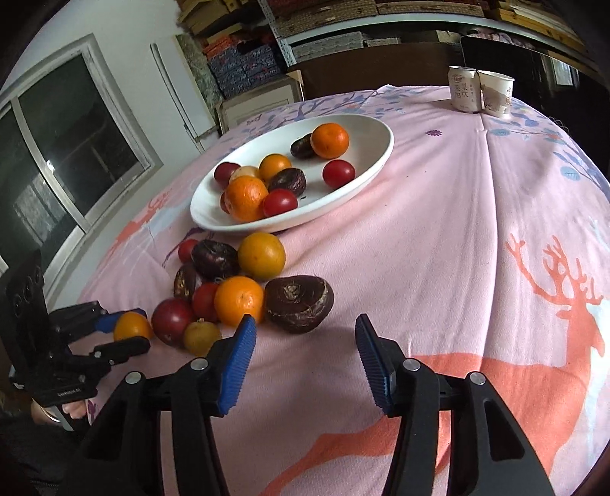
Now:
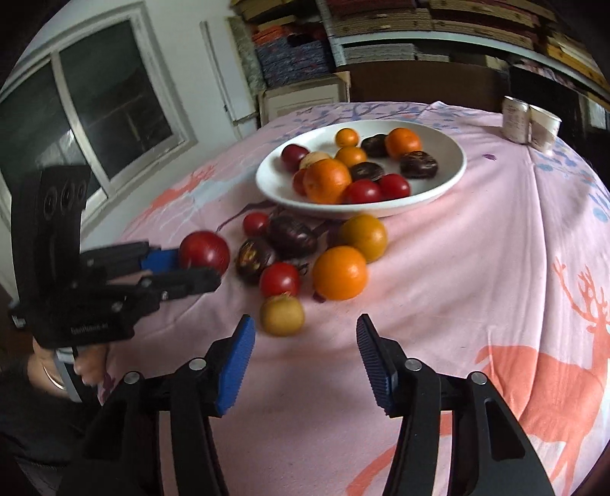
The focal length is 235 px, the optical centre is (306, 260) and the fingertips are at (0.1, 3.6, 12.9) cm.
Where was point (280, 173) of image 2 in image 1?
[216, 193]
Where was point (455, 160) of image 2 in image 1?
[380, 146]
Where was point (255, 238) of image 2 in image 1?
[187, 265]
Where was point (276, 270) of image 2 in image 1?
[201, 294]
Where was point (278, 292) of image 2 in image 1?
[200, 316]
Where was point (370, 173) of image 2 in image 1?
[287, 180]
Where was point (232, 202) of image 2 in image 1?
[179, 228]
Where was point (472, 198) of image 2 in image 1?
[407, 183]
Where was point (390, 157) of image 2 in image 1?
[317, 156]
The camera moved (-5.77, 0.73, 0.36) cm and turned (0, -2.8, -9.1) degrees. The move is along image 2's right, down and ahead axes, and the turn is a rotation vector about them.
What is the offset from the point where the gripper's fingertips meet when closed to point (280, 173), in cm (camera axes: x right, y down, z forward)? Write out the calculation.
Match in image 1: (216, 193)
Lens distortion: too large to triangulate
Depth by eye ≈ 30.2 cm
Right of the camera ≈ -3.7 cm
Down from the camera ≈ -11.7 cm
Offset = (right, down, depth) - fingertips = (-3.7, -11.7, 30.2) - (0.1, 3.6, 12.9) = (-3.8, -15.3, 17.3) cm
Between the fingers? no
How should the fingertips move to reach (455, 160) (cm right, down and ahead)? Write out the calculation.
Match in image 1: (380, 146)
Lens distortion: too large to triangulate
Depth by eye ≈ 20.7 cm
Right of the camera ≈ 16.6 cm
Down from the camera ≈ -11.1 cm
Offset = (right, down, depth) - fingertips = (16.6, -11.1, 20.7) - (0.1, 3.6, 12.9) = (16.5, -14.7, 7.8) cm
Between the fingers? no
